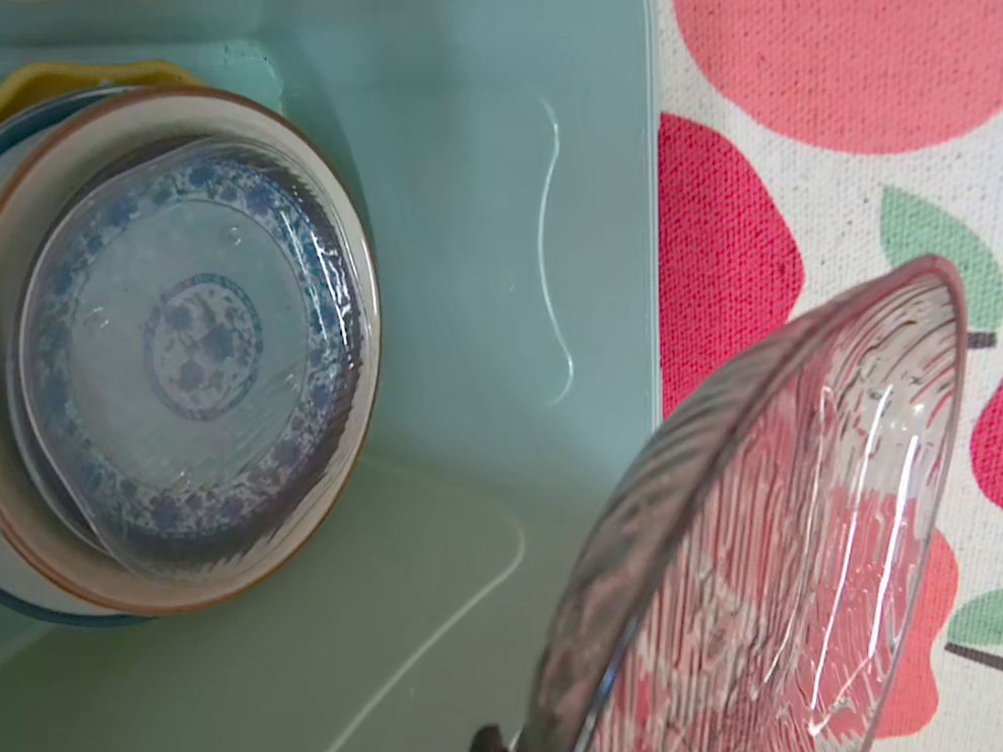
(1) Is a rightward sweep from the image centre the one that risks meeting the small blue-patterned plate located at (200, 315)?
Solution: no
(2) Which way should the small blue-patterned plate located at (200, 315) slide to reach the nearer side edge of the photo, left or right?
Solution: left
